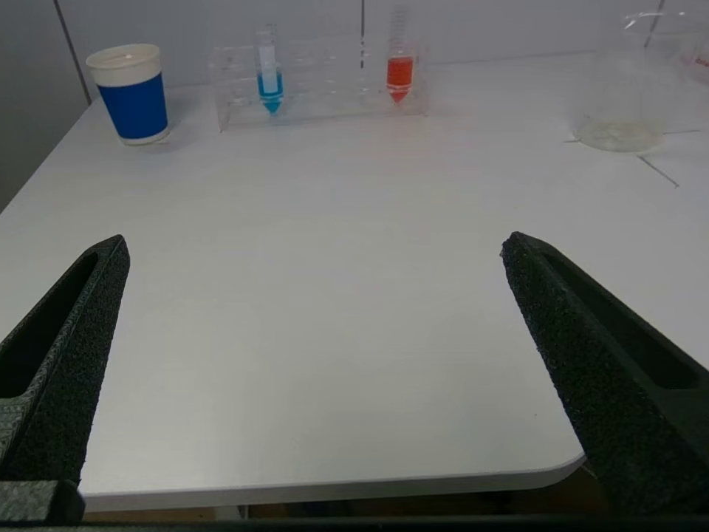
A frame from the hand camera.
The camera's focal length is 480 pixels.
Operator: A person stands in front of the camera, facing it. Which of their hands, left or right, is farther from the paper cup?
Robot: left
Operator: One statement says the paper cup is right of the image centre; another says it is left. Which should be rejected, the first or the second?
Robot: the first
